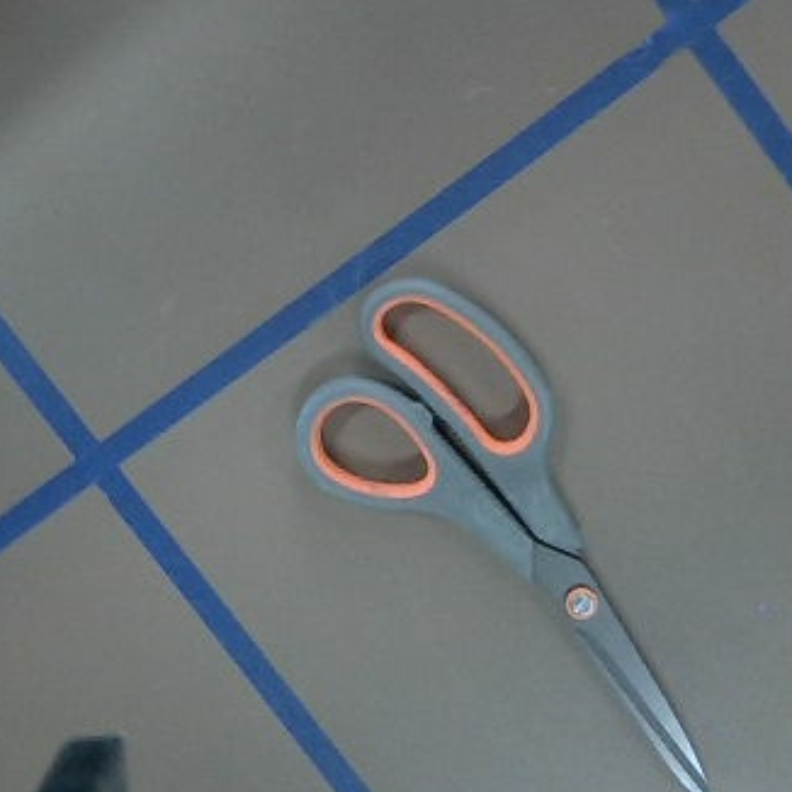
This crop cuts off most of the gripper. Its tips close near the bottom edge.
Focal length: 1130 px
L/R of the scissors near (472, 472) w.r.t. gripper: right
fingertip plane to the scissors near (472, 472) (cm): 20.3
